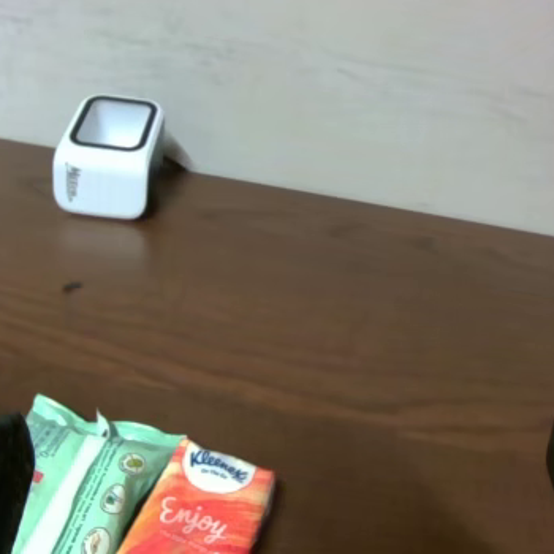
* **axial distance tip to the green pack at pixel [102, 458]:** 11 cm.
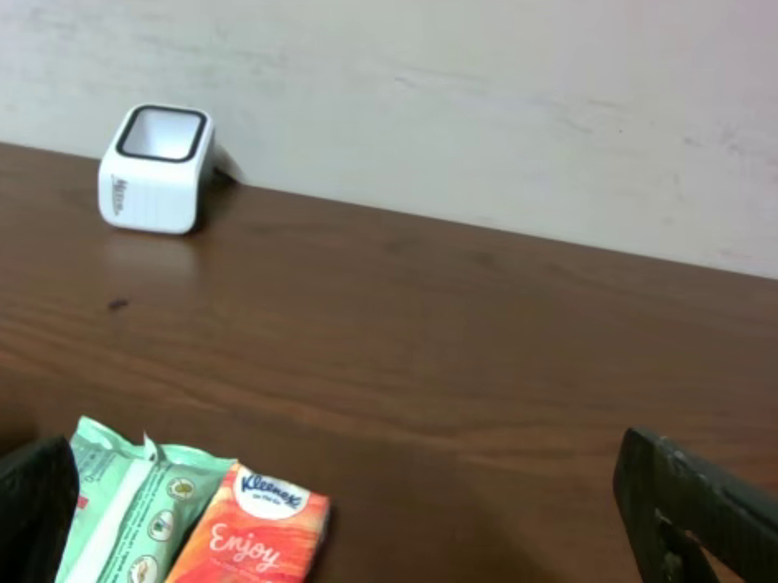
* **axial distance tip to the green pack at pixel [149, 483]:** 11 cm.
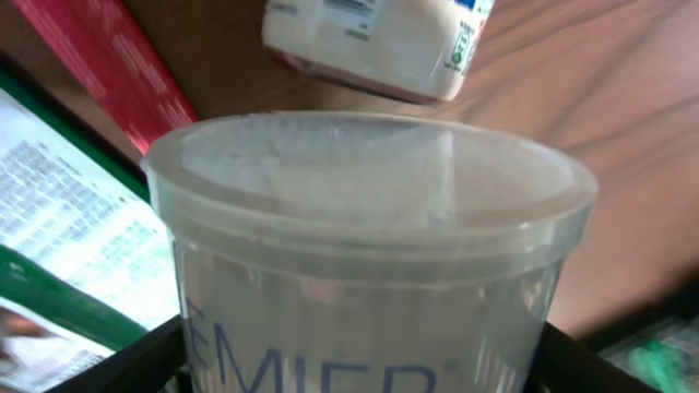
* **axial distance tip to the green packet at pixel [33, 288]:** 5 cm.
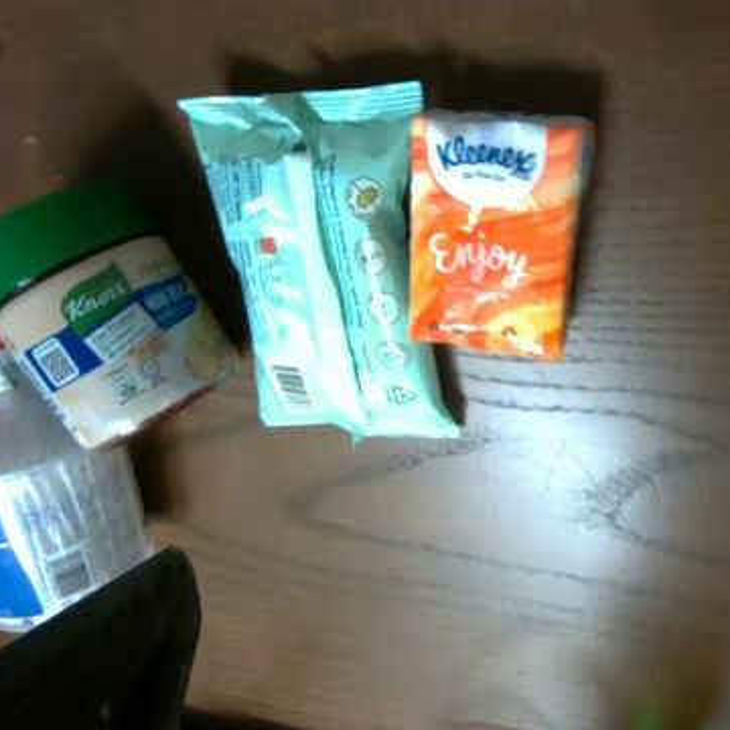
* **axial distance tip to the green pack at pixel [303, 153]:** 14 cm.
